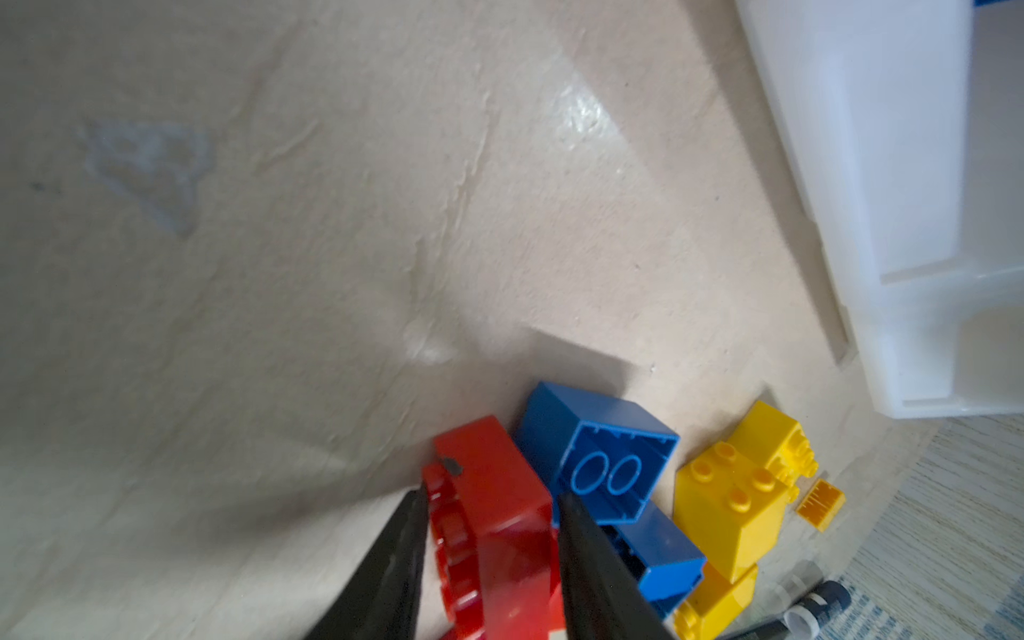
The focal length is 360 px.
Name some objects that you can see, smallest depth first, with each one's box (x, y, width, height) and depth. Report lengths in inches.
1. blue toy brick: [513, 382, 166, 143], 4.2 in
2. blue toy brick: [604, 503, 102, 116], 4.9 in
3. yellow toy brick: [674, 442, 124, 140], 6.0 in
4. yellow toy brick: [727, 401, 91, 85], 6.8 in
5. yellow toy brick: [796, 479, 50, 53], 10.7 in
6. black marker: [783, 581, 68, 59], 14.7 in

